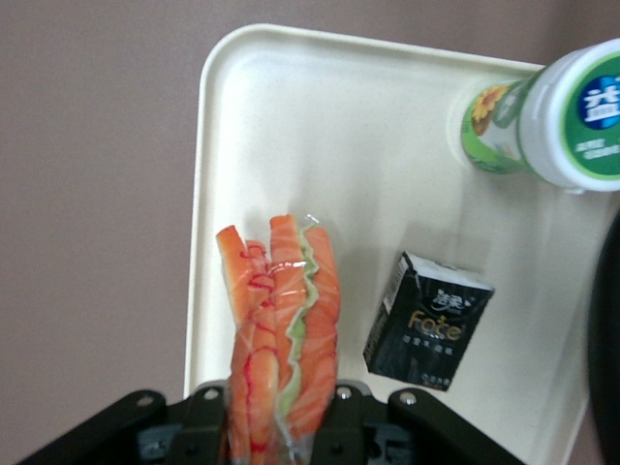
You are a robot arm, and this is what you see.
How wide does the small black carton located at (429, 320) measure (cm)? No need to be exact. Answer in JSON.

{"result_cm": 5}

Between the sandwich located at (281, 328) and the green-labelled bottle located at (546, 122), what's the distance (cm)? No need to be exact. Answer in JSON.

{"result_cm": 12}

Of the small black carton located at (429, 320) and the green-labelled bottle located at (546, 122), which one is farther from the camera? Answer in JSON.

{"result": "small black carton"}

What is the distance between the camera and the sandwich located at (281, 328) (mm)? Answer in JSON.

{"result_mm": 131}

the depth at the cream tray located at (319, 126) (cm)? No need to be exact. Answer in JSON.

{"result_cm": 21}

